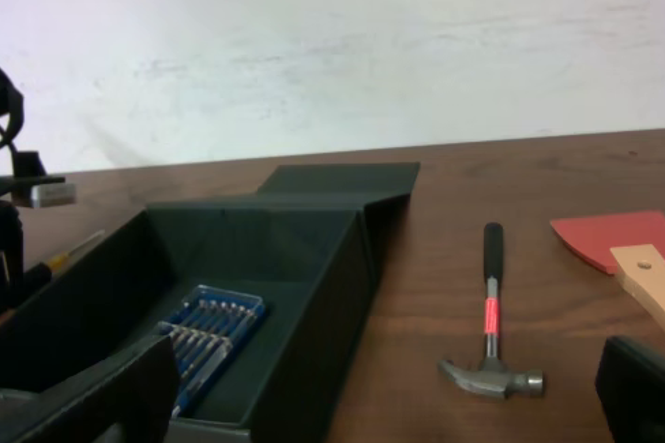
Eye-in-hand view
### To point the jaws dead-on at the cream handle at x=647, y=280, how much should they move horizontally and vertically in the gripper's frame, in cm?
right by 18.8 centimetres, down by 10.5 centimetres

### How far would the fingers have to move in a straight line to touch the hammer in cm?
about 19.8 centimetres

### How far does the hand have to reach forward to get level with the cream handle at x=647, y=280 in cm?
about 19.6 centimetres

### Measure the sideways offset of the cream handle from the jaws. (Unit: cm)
right by 18.8 centimetres

